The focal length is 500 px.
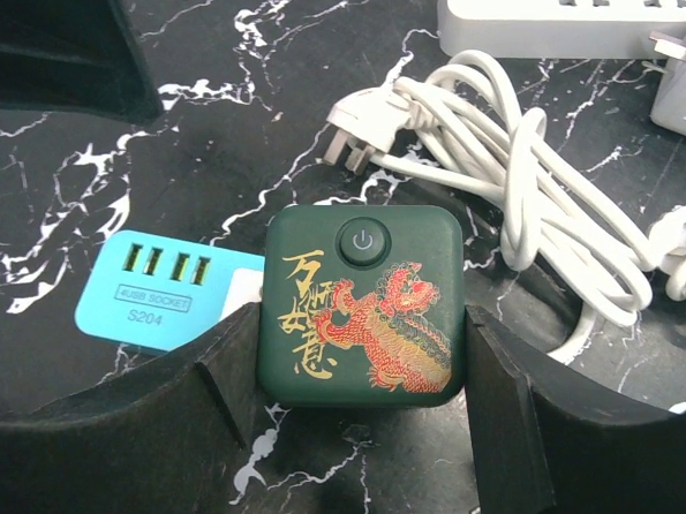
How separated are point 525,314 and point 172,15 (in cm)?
27.4

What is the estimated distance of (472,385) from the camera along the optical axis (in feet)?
0.431

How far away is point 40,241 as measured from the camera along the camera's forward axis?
10.56 inches

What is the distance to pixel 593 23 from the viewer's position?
0.268 meters

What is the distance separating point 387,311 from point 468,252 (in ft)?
0.434

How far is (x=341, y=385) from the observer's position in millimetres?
129

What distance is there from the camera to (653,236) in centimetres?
22.6

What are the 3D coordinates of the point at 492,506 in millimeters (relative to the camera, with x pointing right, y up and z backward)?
(34, -56, -109)

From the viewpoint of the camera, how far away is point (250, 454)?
0.226 metres

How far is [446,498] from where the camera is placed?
8.45 inches

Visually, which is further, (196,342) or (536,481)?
(196,342)

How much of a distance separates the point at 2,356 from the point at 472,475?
225mm

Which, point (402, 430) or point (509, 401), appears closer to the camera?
point (509, 401)

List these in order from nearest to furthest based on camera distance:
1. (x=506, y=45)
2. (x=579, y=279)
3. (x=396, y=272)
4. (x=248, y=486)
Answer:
1. (x=396, y=272)
2. (x=579, y=279)
3. (x=248, y=486)
4. (x=506, y=45)

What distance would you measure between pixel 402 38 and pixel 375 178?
9.9cm

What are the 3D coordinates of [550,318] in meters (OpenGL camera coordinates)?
(0.103, -0.031, -0.239)

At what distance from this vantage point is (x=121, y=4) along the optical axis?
0.149 metres

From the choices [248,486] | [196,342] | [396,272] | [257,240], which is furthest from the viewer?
[257,240]

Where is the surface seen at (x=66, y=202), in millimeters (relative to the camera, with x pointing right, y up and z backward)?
(-144, 29, -276)

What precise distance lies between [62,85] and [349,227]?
0.110 m

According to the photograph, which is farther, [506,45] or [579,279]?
[506,45]

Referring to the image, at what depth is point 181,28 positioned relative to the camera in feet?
1.029

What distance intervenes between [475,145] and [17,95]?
17.6cm
